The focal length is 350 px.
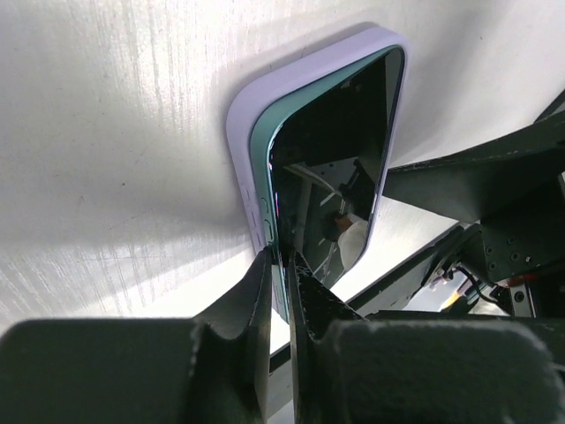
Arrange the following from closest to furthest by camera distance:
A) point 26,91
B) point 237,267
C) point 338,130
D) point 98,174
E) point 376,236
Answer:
point 26,91, point 98,174, point 338,130, point 237,267, point 376,236

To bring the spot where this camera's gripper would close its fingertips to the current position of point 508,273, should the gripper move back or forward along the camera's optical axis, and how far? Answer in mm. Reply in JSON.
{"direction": "forward", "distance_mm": 32}

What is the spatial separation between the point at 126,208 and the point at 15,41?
0.049m

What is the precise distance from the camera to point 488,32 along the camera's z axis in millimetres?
170

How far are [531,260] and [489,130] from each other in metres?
0.134

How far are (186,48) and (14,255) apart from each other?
0.227 ft

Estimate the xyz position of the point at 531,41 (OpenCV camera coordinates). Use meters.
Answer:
(0.156, -0.110, 0.207)

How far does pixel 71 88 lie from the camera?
74mm

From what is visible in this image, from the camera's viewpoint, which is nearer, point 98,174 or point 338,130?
point 98,174

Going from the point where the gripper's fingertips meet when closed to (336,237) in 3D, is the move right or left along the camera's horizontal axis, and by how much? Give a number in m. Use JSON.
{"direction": "right", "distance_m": 0.031}

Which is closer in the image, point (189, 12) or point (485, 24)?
point (189, 12)

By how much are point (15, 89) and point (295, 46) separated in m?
0.072

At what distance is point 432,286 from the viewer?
51.5cm

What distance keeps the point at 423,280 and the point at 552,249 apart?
0.322 meters

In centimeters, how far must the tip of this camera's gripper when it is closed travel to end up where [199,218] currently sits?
4.0

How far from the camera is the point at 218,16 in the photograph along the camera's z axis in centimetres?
8.4

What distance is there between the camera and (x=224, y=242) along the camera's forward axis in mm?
144

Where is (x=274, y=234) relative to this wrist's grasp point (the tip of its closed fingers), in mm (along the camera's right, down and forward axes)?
(0, -12, -18)

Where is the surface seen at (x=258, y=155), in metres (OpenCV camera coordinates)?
(-0.006, -0.020, 0.106)

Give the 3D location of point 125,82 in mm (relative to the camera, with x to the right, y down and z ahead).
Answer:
(-35, -32, 80)

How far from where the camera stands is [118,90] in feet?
0.264

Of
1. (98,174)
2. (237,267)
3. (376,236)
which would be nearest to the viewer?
(98,174)

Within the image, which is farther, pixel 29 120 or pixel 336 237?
pixel 336 237

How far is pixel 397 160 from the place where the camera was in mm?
199

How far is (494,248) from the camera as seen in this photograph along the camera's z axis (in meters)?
0.194

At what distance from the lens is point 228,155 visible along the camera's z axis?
0.115 m

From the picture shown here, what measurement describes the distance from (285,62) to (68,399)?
0.101 meters
